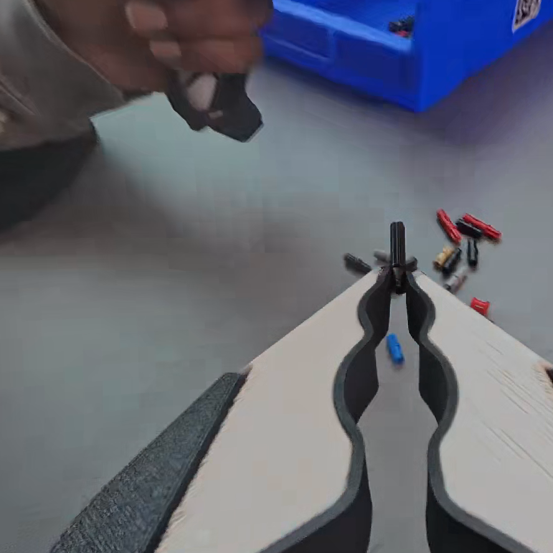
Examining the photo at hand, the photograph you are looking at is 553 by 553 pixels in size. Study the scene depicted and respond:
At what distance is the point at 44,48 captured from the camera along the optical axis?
27.8 centimetres

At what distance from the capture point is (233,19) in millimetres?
238

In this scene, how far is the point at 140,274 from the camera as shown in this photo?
288 millimetres

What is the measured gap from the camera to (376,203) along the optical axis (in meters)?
0.288

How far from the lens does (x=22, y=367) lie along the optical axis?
0.261 meters

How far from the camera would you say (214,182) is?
0.331 meters
